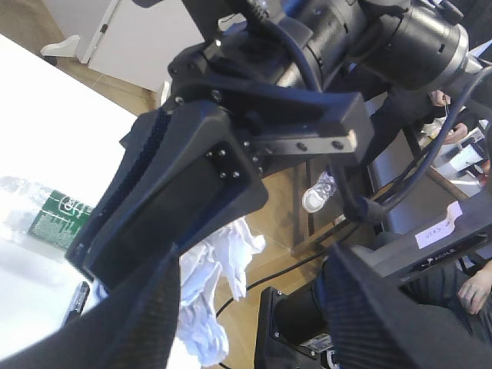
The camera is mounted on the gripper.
In which direction and by how much should the end effector translate sideways to align with the paper at pixel (436, 232)?
a: 20.8 cm to the left b: 20.8 cm to the right
b
From where this photo was taken, how far away is the paper at pixel (436, 232)?
a: 71.8 cm b: 42.7 cm
b
